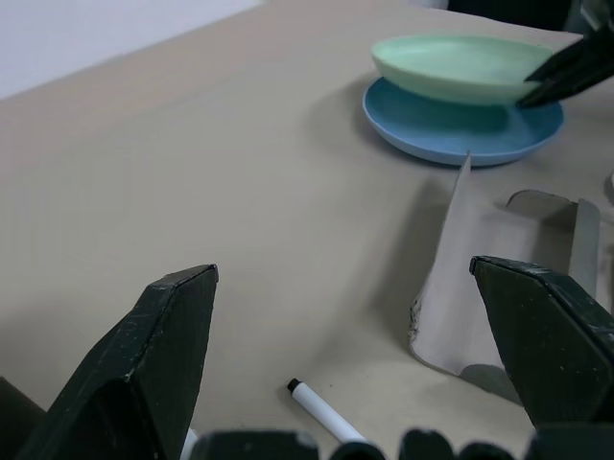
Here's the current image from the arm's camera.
<question>Compute the depth of the spot at (523,288) in camera coordinates. In cm, please. Tell me briefly.</question>
<answer>Somewhere near 8.1 cm.</answer>
<question>Taking the spot at (204,339) as the reference, how far behind it is the spot at (364,170) in depth? In cm, please. Tell me briefly.</question>
<answer>It's 25.1 cm farther away.</answer>
<question>Figure out whether the spot at (567,402) or the spot at (277,327) is nearer the camera. Tell me briefly.</question>
<answer>The spot at (567,402).</answer>
<question>Would the spot at (106,344) be more than 3 cm from the camera in this shot? True or false?</question>
<answer>true</answer>
